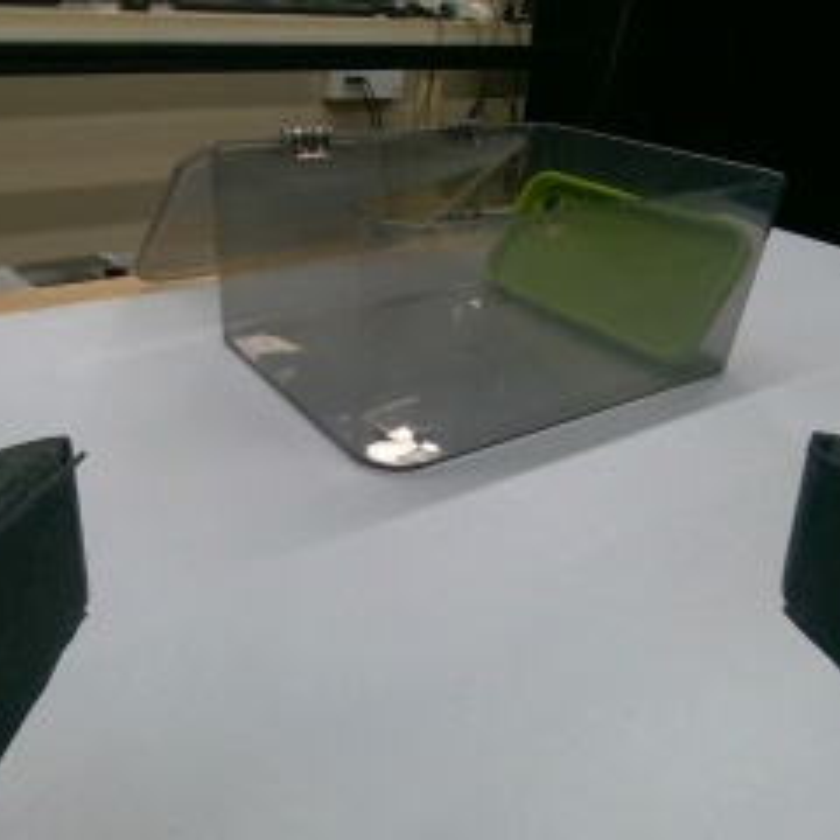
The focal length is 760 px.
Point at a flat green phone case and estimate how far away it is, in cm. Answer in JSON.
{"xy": [621, 267], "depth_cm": 31.0}
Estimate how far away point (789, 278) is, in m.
0.533
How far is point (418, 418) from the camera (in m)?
0.289
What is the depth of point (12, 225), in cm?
133.1
